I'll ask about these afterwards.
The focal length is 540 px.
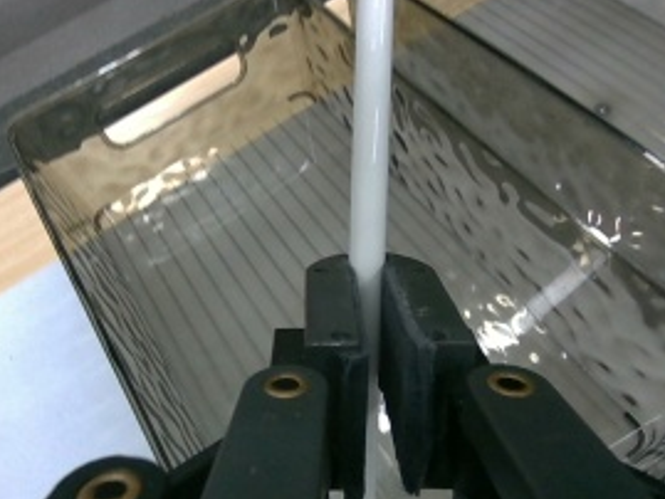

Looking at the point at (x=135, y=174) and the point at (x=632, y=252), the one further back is the point at (x=135, y=174).
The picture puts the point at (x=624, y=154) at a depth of 0.195 meters.
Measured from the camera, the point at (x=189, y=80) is 0.276 meters away.
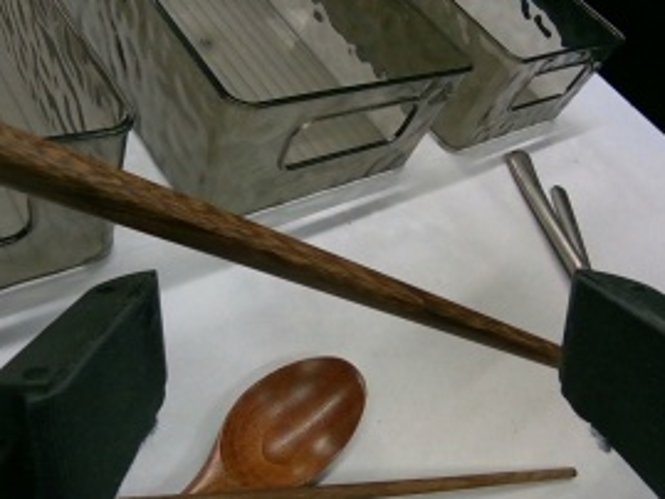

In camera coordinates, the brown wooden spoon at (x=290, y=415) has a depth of 0.199 meters.
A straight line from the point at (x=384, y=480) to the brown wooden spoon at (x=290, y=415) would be 0.046 meters long.
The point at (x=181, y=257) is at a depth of 0.242 meters.
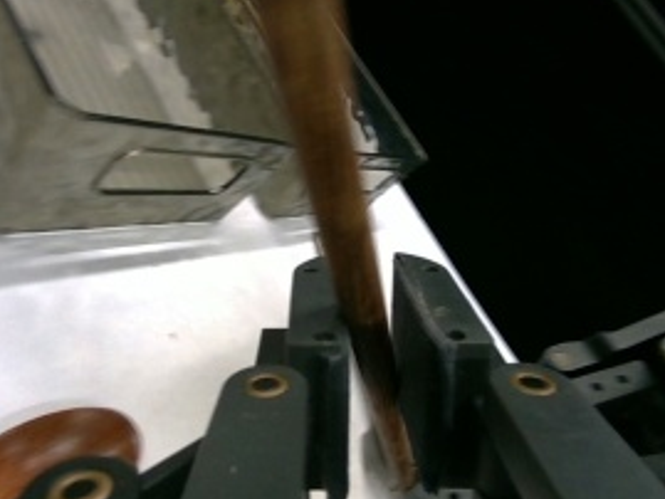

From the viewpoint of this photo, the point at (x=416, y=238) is 0.562 meters away.
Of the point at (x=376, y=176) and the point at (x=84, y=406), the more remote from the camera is the point at (x=376, y=176).
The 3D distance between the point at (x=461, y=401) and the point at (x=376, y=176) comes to 0.365 meters.
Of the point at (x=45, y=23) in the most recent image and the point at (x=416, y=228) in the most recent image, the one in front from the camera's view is the point at (x=45, y=23) in the most recent image.
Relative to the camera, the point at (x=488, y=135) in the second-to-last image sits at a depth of 0.383 meters.
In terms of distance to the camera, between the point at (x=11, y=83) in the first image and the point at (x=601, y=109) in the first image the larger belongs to the point at (x=11, y=83) in the first image.
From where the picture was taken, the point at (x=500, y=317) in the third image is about 1.180 meters away.
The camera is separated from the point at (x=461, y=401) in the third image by 0.076 meters.
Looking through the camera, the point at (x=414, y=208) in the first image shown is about 0.274 meters away.
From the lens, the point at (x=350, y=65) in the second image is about 0.354 meters away.
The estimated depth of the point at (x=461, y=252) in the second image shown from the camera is 0.315 meters.
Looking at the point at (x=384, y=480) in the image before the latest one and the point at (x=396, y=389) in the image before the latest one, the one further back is the point at (x=396, y=389) in the image before the latest one.
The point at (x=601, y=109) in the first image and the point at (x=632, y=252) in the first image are 0.108 meters apart.
